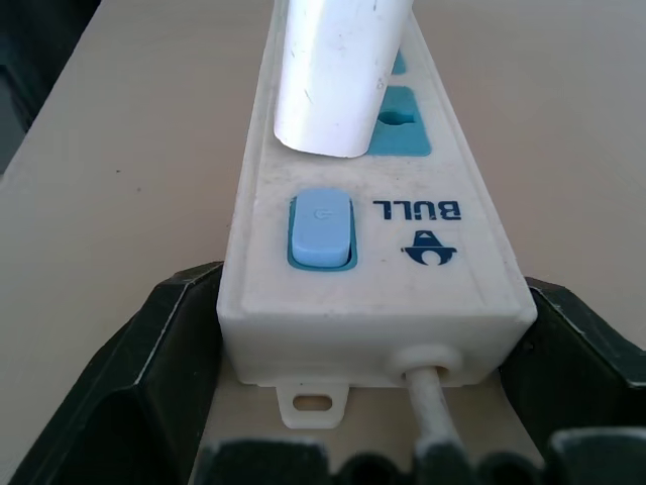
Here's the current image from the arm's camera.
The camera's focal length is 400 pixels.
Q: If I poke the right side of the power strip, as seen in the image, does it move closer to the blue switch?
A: yes
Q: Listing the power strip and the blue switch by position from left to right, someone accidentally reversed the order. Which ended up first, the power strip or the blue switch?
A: the power strip
